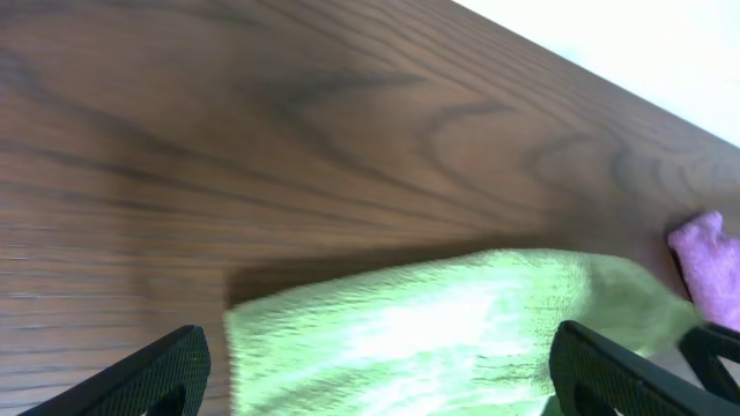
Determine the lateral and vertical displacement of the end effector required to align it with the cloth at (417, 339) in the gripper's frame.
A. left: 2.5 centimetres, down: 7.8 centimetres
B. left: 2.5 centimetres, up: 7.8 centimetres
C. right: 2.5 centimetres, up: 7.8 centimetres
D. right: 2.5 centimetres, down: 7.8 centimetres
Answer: D.
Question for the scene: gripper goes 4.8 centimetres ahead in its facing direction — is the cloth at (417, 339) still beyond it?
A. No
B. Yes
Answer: B.
